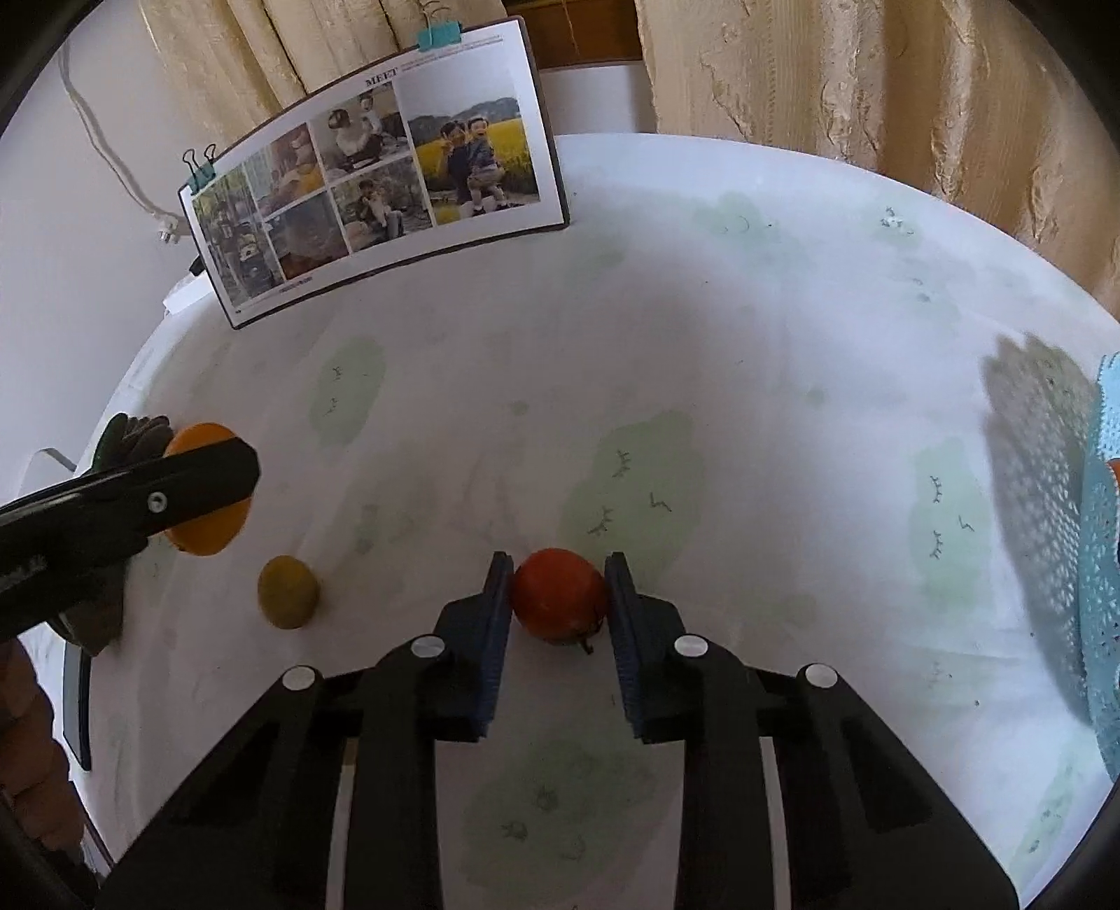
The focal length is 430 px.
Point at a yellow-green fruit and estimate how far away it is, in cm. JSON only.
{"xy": [289, 592], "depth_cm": 13.0}
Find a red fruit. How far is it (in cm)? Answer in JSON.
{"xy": [558, 596], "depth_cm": 11.0}
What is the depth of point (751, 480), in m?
0.135
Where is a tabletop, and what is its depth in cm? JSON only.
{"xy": [701, 337], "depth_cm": 17.0}
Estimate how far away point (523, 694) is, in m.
0.116
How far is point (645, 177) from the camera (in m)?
0.248
